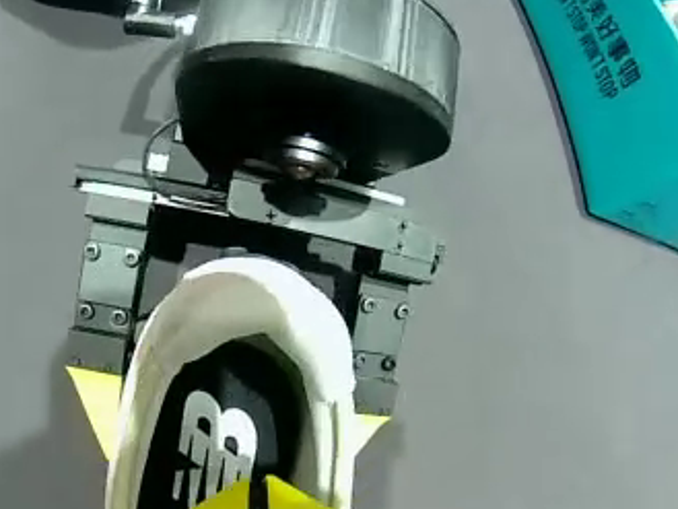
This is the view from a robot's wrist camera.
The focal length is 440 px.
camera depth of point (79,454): 156 millimetres.
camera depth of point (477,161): 280 millimetres.
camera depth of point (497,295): 255 millimetres.
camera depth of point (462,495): 213 millimetres.
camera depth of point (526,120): 314 millimetres.
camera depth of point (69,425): 159 millimetres.
